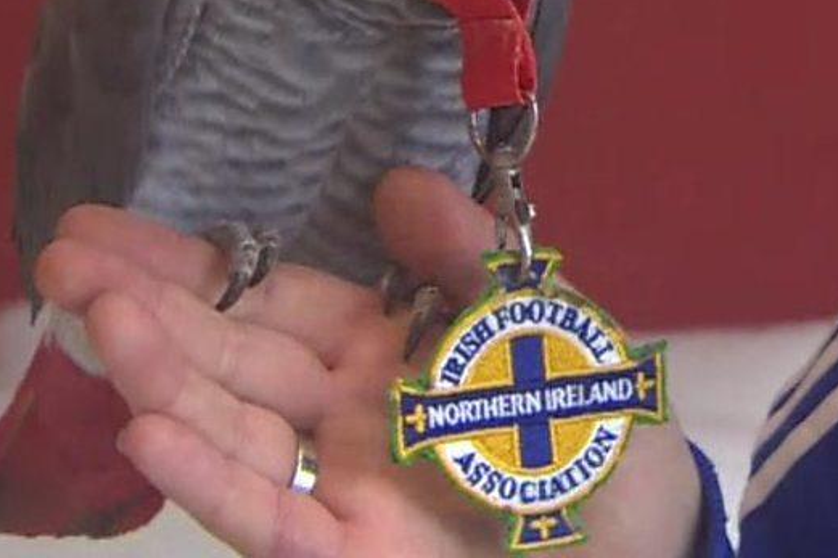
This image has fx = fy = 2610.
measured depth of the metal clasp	55 cm
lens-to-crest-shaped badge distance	55 cm
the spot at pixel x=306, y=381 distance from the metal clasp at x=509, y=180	7 cm
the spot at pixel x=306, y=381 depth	58 cm
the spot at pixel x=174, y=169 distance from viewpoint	68 cm
